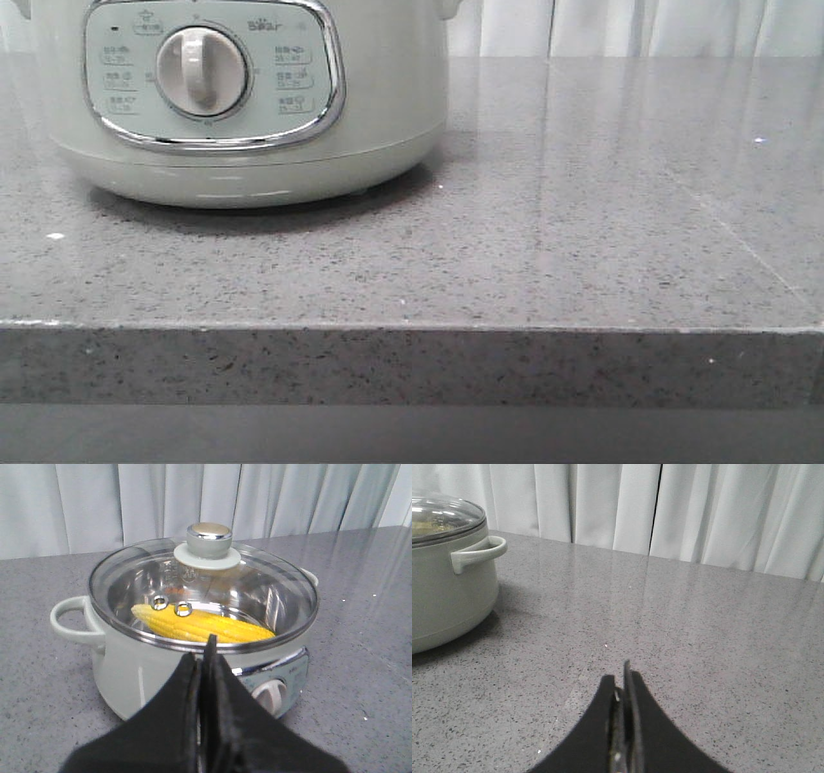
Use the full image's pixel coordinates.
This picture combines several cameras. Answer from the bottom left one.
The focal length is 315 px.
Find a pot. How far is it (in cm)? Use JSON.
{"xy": [129, 670], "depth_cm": 27.4}
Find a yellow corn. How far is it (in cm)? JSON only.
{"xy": [200, 627], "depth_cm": 34.2}
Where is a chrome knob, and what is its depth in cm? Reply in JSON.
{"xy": [209, 536], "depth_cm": 29.6}
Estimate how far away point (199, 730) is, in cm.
10.7
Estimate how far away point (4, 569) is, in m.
0.620
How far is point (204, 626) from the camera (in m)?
0.343
